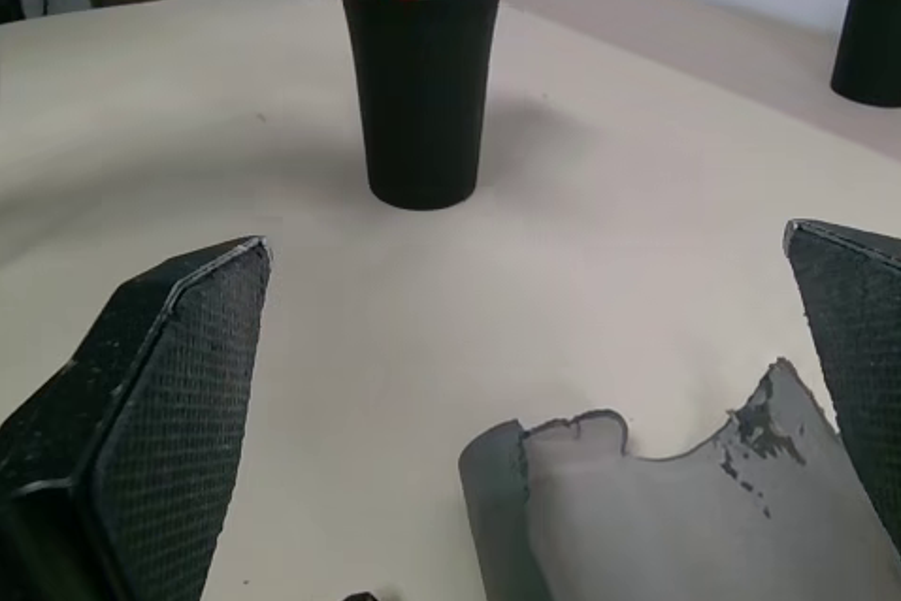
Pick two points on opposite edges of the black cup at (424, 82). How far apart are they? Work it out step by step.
Real size ~ 6.5 cm
Edges: (357, 73), (485, 91)
Size in pixels = sqrt((485 - 357)**2 + (91 - 73)**2) = 129 px
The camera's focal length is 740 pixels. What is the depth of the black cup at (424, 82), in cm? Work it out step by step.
Depth = focal length * real size / size in pixels = 740 * 6.5 / 129 = 37.3 cm
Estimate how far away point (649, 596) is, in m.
0.21
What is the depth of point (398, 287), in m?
0.33
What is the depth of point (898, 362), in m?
0.08
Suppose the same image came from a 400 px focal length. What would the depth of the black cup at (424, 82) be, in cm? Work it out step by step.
Depth = focal length * real size / size in pixels = 400 * 6.5 / 129 = 20.2 cm
